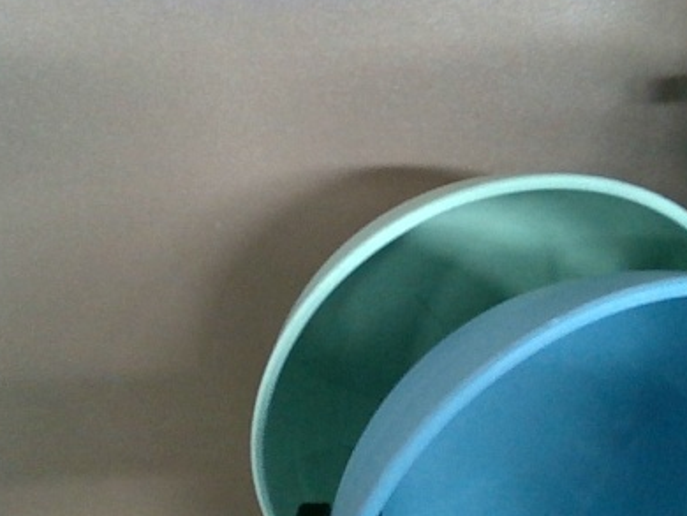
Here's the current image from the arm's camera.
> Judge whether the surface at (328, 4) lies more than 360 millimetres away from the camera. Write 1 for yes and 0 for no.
0
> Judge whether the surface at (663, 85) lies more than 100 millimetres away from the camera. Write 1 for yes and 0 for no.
1
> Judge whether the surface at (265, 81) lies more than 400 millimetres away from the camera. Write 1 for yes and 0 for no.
0
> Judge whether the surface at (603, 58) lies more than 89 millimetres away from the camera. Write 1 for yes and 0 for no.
1
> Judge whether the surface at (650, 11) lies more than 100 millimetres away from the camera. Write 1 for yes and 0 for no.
1
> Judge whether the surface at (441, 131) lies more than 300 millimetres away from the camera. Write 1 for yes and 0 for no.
0
